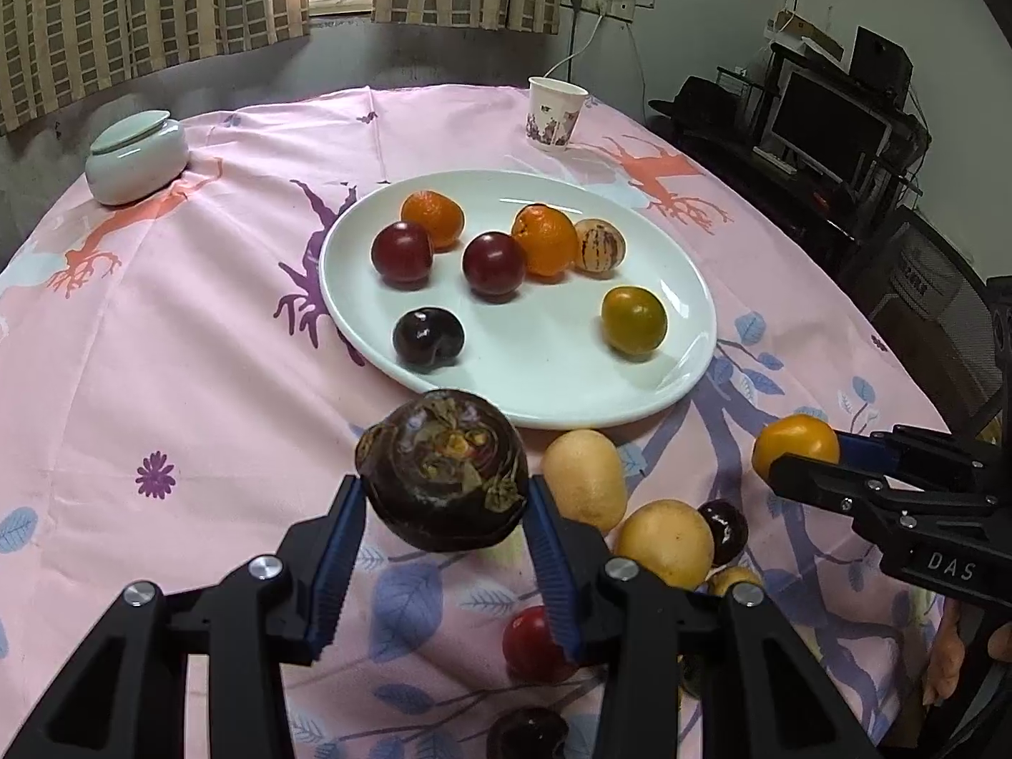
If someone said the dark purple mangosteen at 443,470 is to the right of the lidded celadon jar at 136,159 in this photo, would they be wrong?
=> No.
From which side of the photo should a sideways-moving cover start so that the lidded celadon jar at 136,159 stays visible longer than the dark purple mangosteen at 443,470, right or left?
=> Right.
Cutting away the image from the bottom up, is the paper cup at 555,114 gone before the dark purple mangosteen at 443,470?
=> No.
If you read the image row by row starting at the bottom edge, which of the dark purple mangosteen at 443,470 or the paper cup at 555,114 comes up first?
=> The dark purple mangosteen.
